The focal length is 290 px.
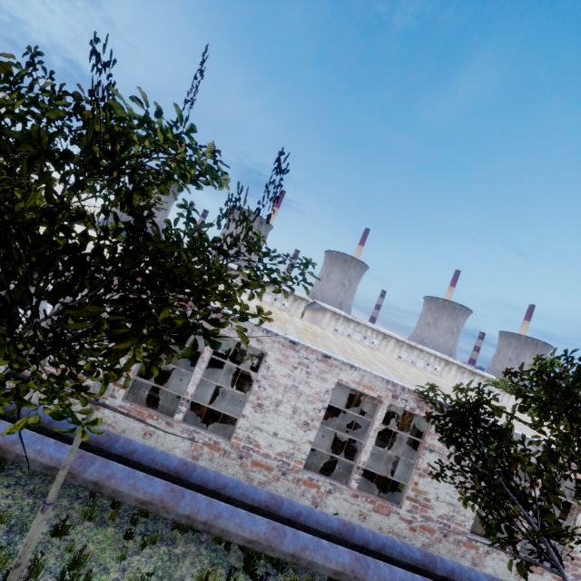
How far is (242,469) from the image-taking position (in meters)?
9.45

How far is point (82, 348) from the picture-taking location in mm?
3297

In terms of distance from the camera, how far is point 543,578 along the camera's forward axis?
10.2m

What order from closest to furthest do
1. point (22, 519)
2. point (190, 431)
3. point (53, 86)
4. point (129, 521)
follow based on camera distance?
1. point (53, 86)
2. point (22, 519)
3. point (129, 521)
4. point (190, 431)

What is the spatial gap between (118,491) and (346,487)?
7.08 meters

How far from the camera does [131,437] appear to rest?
362 inches

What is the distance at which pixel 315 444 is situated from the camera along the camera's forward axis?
49.2ft

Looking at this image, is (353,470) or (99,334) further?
(353,470)

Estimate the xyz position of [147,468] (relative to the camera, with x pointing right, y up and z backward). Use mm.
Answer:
(-3449, -4303, -7008)

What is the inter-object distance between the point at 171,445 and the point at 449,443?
8.03m

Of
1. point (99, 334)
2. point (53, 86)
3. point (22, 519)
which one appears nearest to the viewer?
point (99, 334)

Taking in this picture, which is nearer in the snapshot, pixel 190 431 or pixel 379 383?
pixel 190 431

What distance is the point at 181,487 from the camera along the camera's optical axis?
642 cm

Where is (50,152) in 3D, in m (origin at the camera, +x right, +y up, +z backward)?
(-1.33, 0.77, -1.61)

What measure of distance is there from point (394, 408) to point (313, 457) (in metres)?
22.6

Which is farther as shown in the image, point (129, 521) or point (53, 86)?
point (129, 521)

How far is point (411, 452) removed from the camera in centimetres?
2061

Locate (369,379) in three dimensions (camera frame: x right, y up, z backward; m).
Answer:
(2.69, -3.06, -9.95)

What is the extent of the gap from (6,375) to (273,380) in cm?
675

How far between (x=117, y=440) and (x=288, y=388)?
193 inches

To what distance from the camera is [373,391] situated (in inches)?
392

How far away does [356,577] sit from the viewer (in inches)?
249

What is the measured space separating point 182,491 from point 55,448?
2796mm
